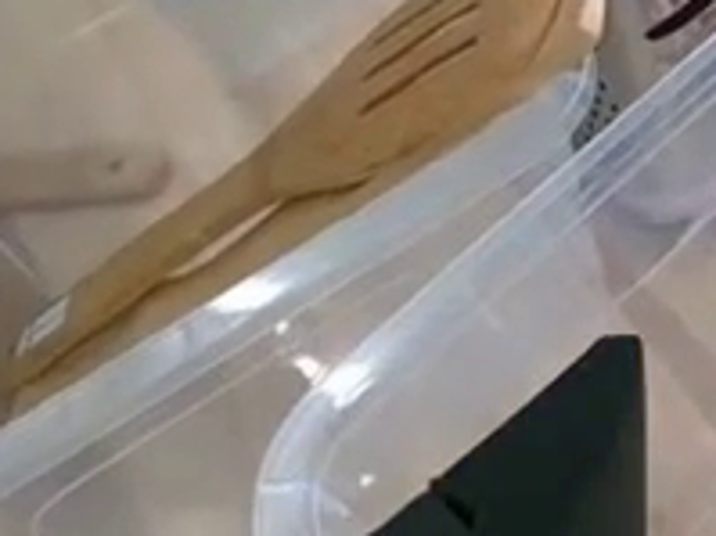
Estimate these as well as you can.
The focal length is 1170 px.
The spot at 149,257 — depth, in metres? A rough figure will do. 0.41 metres
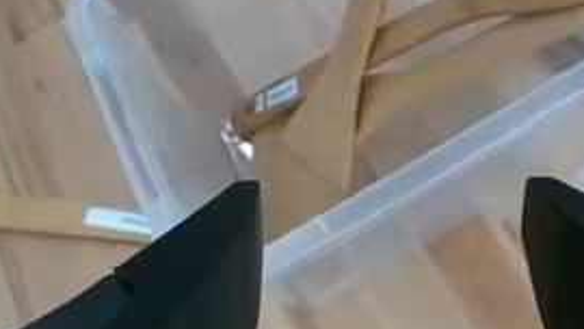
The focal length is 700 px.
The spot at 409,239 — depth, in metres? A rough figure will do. 0.40 metres
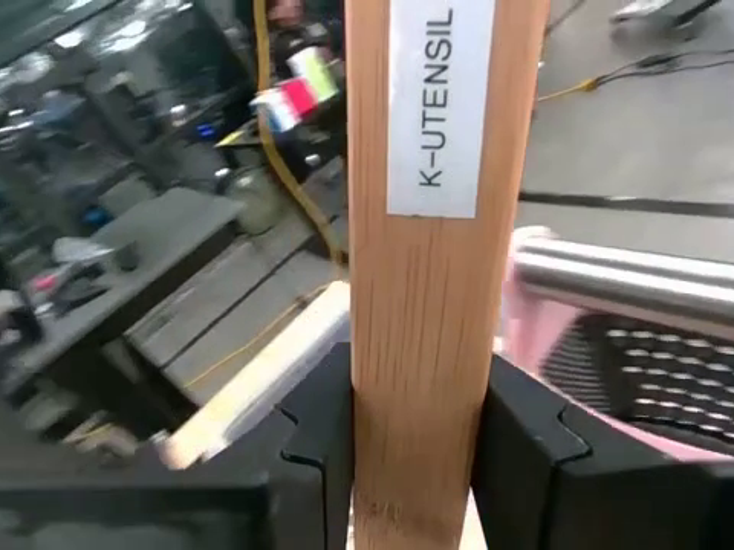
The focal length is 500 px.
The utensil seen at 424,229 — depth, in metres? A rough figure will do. 0.07 metres
